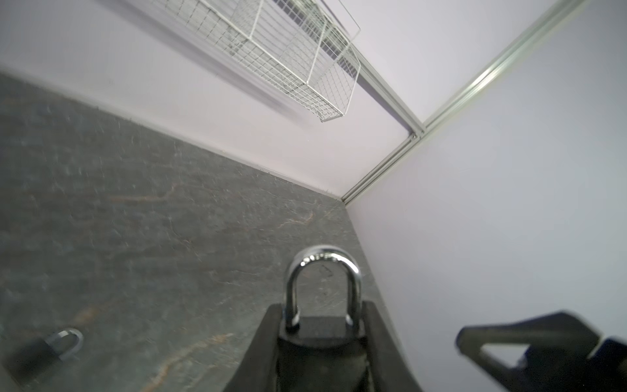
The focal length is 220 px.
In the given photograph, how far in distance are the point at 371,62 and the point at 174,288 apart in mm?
611

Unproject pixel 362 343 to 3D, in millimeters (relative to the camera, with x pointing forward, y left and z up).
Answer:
(77, -16, -49)

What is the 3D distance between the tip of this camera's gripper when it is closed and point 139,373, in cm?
31.7

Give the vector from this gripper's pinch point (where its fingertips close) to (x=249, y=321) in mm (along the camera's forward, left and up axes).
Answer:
(296, 119, -162)

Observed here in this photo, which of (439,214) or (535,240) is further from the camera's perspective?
(439,214)

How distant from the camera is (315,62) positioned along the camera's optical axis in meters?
0.514

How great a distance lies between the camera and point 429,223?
0.719 meters

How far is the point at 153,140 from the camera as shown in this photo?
0.475m

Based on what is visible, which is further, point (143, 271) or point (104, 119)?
point (104, 119)

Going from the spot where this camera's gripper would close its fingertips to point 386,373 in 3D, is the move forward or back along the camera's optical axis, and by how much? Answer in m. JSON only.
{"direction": "back", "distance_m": 0.032}

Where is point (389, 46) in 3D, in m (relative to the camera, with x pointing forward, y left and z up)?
(0.540, -0.175, 0.336)

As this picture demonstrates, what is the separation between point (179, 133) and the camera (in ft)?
1.760

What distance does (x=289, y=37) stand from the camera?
0.469 metres

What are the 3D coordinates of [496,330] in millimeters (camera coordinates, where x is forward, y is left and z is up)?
(135, -110, -79)

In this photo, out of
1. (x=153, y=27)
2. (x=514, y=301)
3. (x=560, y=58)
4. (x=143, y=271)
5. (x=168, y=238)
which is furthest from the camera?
(x=560, y=58)

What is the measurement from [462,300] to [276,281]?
1.705 ft

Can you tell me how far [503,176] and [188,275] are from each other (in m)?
0.800

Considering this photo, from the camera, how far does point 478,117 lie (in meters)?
0.695

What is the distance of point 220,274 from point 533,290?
71.4 cm

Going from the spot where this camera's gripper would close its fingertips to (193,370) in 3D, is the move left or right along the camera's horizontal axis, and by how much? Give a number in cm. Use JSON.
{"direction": "left", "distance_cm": 17.0}

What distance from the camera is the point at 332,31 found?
18.11 inches

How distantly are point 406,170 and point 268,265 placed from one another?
59.4 centimetres

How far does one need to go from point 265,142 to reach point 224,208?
0.241 metres

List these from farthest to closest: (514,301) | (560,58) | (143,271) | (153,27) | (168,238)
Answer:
1. (560,58)
2. (514,301)
3. (153,27)
4. (168,238)
5. (143,271)

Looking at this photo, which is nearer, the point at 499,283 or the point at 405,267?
the point at 499,283

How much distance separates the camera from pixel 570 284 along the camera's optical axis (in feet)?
1.621

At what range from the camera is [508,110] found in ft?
2.111
